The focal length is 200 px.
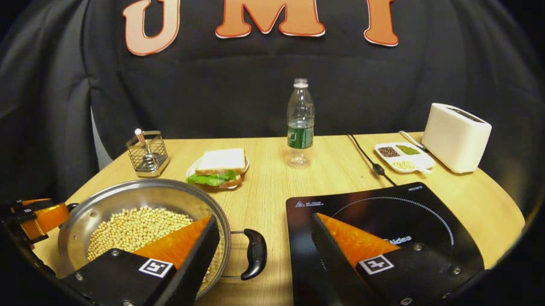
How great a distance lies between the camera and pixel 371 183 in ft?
1.285

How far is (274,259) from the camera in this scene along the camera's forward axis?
24.3cm

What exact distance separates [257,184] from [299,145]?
0.460 ft

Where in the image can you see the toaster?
[455,137]

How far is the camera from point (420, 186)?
11.13 inches

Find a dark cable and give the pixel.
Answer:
(366, 155)

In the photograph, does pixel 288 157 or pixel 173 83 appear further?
pixel 173 83

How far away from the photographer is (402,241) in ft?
0.614

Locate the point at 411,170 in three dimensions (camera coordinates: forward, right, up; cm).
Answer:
(39.4, 34.9, -5.9)

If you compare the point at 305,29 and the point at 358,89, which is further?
the point at 358,89

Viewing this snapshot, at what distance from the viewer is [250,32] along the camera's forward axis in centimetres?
52.7

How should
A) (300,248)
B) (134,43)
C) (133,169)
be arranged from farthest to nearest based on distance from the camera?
(134,43)
(133,169)
(300,248)

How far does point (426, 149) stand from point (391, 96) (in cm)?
30.6

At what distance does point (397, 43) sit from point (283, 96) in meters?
0.555

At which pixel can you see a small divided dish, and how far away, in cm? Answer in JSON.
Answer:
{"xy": [404, 155], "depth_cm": 45.7}

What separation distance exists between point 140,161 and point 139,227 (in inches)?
12.73

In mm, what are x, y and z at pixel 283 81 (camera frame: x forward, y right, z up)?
(634, 43, 283)

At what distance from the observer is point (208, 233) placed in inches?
4.84

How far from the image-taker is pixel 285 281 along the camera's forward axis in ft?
0.674

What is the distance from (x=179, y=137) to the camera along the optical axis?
0.738 m
